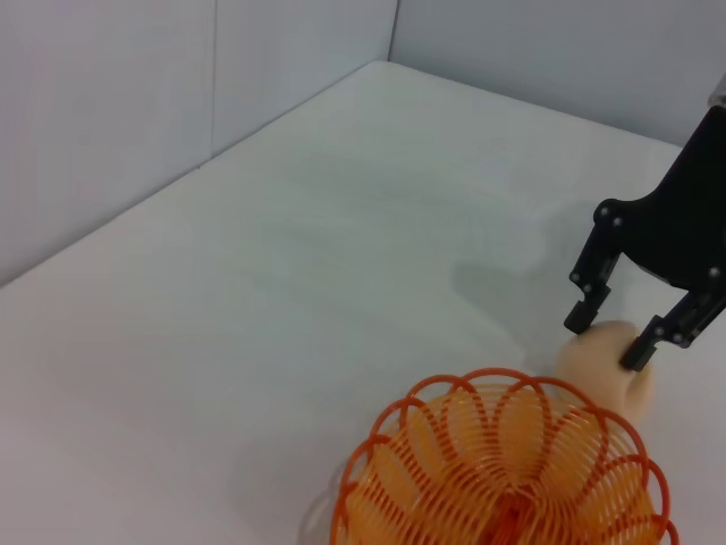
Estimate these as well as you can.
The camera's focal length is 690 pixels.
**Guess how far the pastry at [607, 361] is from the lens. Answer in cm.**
The camera is separated from the pastry at [607, 361] by 39 cm.

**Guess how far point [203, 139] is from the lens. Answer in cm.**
The camera is separated from point [203, 139] by 57 cm.

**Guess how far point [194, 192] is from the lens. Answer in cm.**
The camera is separated from point [194, 192] by 54 cm.

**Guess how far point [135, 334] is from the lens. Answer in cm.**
The camera is separated from point [135, 334] by 41 cm.

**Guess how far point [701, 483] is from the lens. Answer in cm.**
The camera is separated from point [701, 483] by 38 cm.

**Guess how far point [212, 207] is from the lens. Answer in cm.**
The camera is separated from point [212, 207] by 53 cm.

